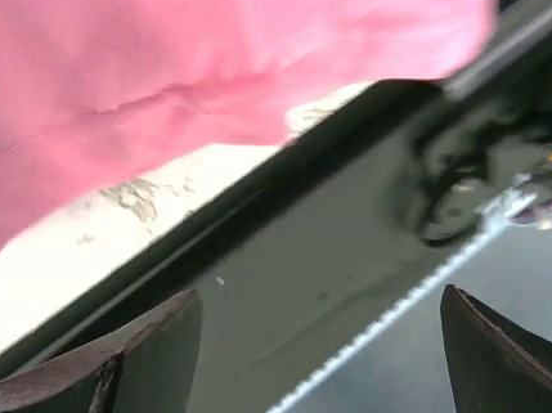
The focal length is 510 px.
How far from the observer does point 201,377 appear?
0.775 feet

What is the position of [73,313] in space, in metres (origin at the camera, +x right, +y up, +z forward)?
(-0.073, -0.039, 0.187)

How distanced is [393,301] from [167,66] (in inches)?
7.89

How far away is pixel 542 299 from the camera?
16.55 inches

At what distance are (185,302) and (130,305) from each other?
0.072m

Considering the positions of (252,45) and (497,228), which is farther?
(497,228)

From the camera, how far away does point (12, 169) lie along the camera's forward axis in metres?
0.139

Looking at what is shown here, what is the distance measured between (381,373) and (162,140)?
245mm

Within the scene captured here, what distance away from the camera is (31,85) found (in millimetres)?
132

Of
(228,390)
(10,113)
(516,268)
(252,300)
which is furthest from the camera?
(516,268)

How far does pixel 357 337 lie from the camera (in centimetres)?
28.9

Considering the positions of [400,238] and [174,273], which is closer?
[174,273]

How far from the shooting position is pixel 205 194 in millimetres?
190

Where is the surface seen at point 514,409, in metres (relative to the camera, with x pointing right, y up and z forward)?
(0.044, -0.038, 0.087)

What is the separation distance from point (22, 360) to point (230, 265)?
83 millimetres

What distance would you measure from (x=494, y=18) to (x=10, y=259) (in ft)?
0.694

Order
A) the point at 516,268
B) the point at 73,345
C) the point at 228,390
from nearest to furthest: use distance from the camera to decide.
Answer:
the point at 73,345, the point at 228,390, the point at 516,268

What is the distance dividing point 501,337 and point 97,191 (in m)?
0.129

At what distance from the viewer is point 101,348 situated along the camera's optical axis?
0.101 meters

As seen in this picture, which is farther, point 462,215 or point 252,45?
point 462,215

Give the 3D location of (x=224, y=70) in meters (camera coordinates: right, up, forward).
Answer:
(-0.014, 0.037, 0.144)

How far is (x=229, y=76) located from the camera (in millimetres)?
145

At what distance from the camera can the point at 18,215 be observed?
0.144 metres
